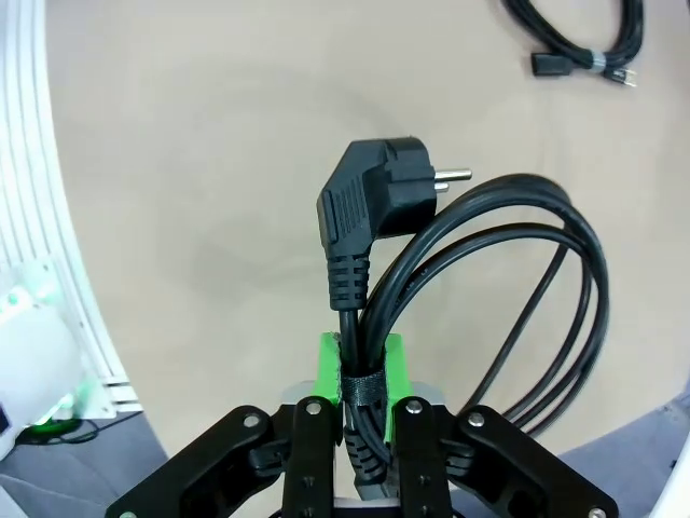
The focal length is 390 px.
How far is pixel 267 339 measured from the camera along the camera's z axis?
0.28 metres

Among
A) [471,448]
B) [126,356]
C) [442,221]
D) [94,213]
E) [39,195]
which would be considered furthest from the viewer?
[39,195]

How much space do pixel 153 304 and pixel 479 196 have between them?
0.24m

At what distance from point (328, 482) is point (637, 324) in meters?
0.36

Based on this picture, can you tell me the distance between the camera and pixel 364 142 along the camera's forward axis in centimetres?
13.5

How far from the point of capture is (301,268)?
0.27 m

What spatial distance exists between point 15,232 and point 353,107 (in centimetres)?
47.7

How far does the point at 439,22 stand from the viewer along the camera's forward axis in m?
0.22

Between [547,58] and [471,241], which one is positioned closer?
[471,241]

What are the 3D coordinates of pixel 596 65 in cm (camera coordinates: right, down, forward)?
(18.7, -15.0, 21.9)

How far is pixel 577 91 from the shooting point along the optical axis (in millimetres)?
239

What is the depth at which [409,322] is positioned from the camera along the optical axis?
28.5 centimetres

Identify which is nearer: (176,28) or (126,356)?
(176,28)

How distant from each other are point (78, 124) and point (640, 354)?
550 mm

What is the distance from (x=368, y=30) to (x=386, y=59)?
24mm

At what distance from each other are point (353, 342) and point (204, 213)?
0.17 m

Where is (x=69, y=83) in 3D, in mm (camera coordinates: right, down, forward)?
(-210, -139, 218)

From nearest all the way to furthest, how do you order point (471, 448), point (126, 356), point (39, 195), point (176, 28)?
1. point (471, 448)
2. point (176, 28)
3. point (126, 356)
4. point (39, 195)

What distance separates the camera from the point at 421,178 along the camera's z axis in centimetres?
13.1

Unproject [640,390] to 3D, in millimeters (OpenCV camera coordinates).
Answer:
(329, 137, 328)

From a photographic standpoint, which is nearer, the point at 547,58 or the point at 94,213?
the point at 547,58

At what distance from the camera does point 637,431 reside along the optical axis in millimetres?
1399

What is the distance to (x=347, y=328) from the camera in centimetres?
13.7
